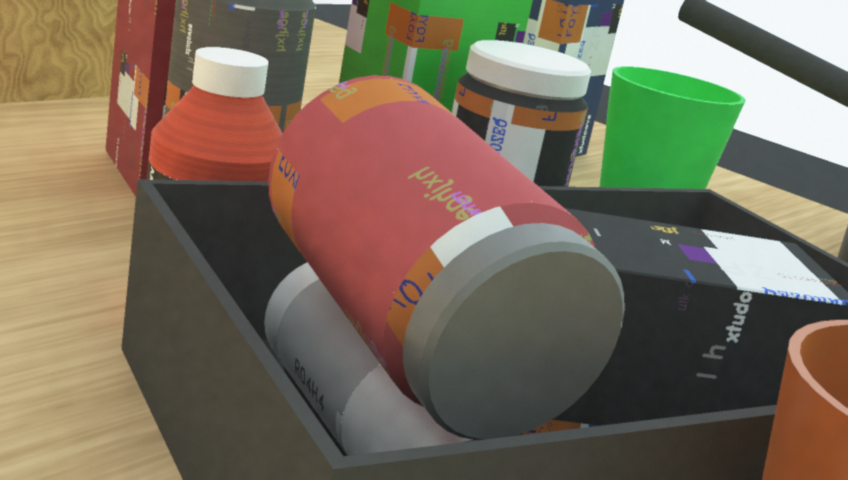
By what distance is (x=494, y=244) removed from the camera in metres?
0.298

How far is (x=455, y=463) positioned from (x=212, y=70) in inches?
8.84

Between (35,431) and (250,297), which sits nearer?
(35,431)

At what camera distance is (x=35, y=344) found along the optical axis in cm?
43.7

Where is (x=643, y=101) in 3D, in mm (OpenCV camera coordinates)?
(139, -87, 677)

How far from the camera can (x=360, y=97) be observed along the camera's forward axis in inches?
14.65

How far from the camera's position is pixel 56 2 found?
28.68 inches

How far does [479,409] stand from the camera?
0.315m

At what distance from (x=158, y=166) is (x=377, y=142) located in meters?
0.136

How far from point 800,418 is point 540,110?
0.283 m

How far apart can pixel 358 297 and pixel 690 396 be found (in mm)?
169

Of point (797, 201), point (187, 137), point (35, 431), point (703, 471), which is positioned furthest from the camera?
point (797, 201)

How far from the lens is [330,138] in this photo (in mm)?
361

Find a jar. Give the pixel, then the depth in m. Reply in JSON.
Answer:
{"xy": [445, 258], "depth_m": 0.303}

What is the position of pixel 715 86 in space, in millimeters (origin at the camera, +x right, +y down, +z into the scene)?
(199, -105, 733)

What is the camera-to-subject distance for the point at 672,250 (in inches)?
17.28

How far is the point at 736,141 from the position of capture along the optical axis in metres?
5.032
